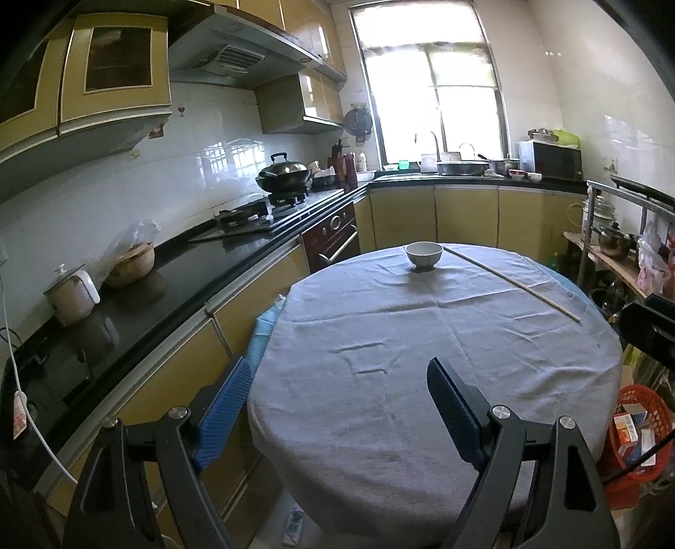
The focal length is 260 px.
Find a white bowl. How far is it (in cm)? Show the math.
Position in the image: (423, 255)
Opposite edges: (406, 255), (441, 255)
Span in pixels = 441 - 406 = 35 px
Real span ~ 10.0 cm
Depth = focal length * real span / span in pixels = 260 * 10.0 / 35 = 74.3 cm
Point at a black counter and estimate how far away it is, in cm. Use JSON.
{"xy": [126, 312], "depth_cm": 42.9}
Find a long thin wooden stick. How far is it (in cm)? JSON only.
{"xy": [513, 281], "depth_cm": 57.9}
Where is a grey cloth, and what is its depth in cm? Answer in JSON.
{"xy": [422, 338], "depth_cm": 48.0}
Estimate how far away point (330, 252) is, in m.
1.025
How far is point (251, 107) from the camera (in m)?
1.252
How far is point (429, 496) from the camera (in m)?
0.219
